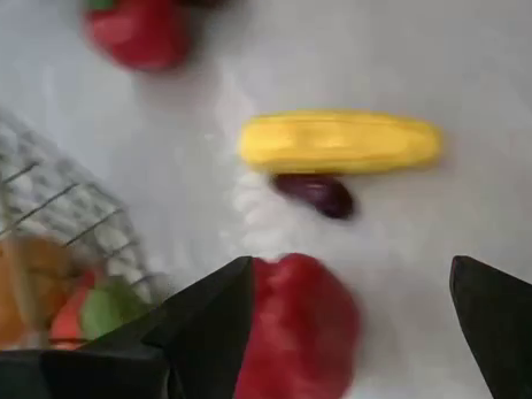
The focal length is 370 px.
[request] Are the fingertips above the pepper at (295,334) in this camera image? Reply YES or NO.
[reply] YES.
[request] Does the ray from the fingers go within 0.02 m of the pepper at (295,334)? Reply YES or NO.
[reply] NO
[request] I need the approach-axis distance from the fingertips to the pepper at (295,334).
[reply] Estimated 27 mm.
